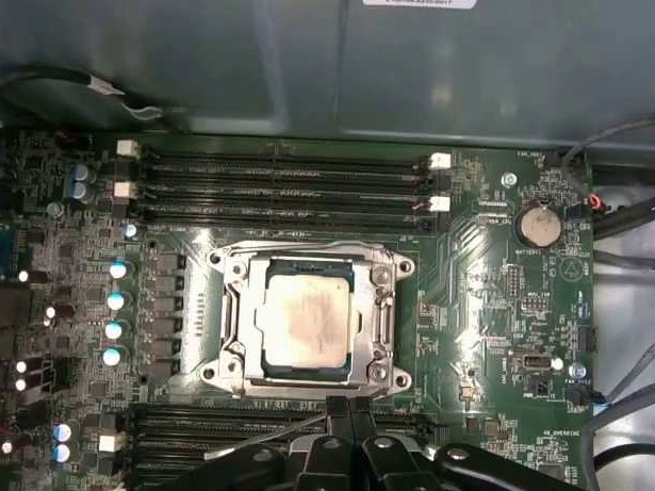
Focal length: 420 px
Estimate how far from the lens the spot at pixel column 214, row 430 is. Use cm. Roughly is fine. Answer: The depth is 20 centimeters.
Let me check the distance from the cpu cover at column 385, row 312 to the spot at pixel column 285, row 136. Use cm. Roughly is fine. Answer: I'd say 10 centimeters.
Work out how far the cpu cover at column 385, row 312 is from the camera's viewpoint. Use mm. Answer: Estimated at 201 millimeters.
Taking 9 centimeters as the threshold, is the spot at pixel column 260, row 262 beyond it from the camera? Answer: Yes
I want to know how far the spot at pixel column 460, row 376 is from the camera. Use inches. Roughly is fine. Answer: The spot at pixel column 460, row 376 sits about 8 inches away.
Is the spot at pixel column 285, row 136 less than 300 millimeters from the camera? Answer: Yes
